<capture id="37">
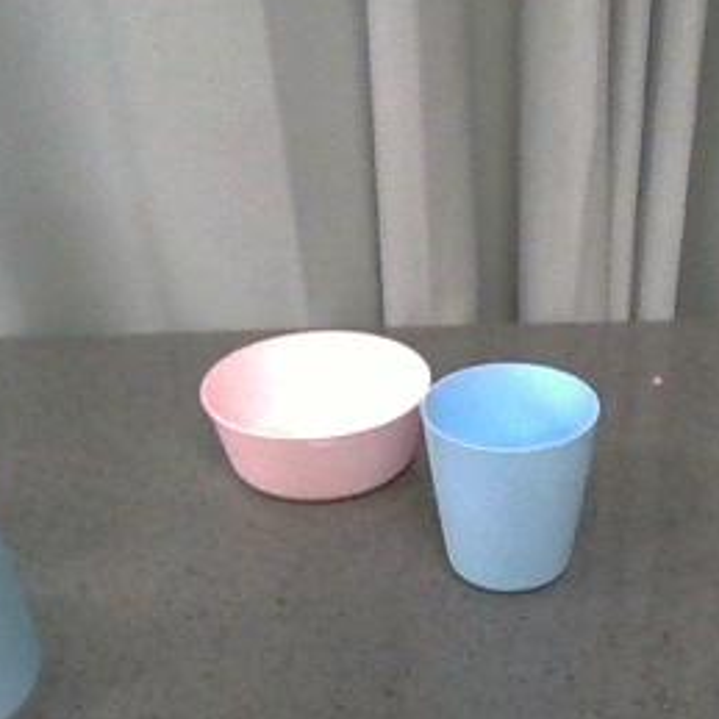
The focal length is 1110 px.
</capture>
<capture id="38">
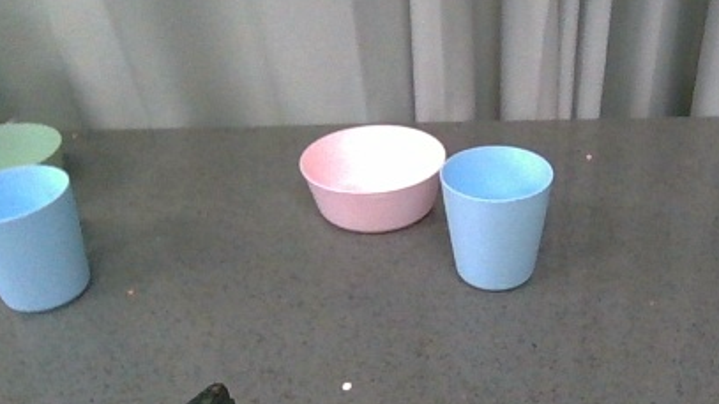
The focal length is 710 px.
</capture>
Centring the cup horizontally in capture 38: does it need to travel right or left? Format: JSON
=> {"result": "left"}
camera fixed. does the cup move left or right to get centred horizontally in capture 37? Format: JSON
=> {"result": "left"}
